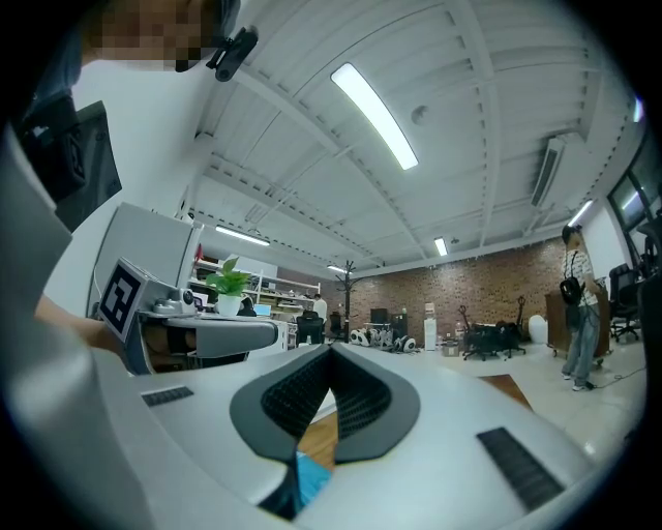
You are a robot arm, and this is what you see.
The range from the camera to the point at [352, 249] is 3.95 m.
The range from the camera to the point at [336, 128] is 1.36 m.
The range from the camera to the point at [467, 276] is 3.32 m.
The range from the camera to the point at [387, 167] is 1.80 m.
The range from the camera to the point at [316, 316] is 2.81 m.
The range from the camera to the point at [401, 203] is 2.45 m.
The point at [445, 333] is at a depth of 3.28 m.
